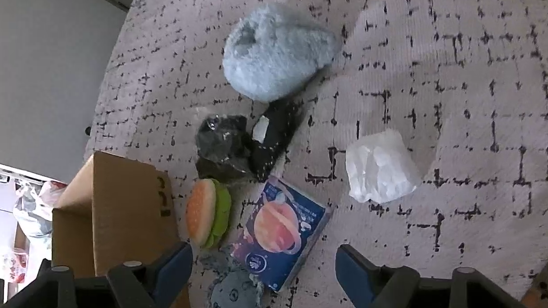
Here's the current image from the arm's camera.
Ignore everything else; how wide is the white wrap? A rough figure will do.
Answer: About 4 cm.
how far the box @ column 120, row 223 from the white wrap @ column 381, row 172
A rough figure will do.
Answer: About 23 cm.
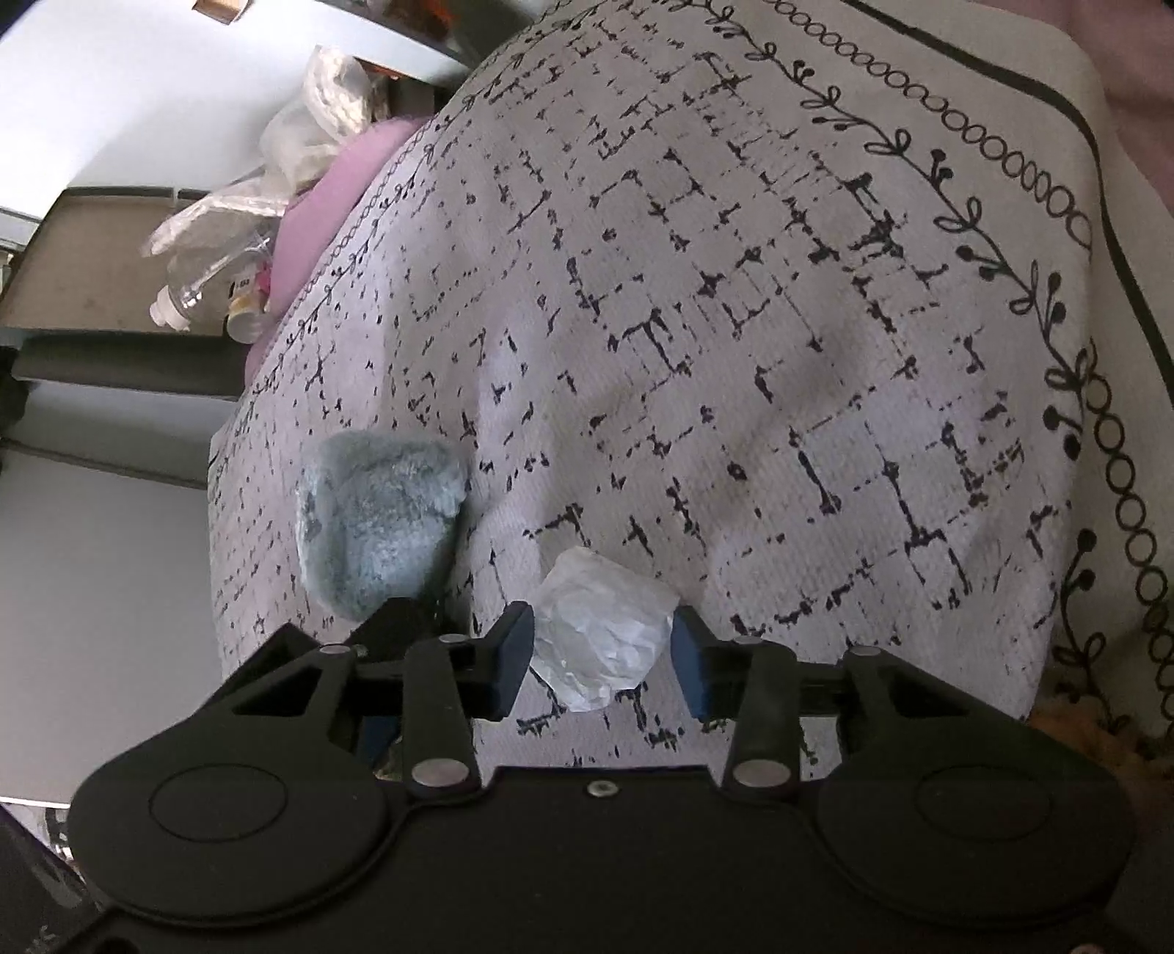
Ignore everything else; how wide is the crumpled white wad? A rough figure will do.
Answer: About 4 cm.
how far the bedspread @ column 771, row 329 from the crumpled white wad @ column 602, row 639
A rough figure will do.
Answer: About 10 cm.
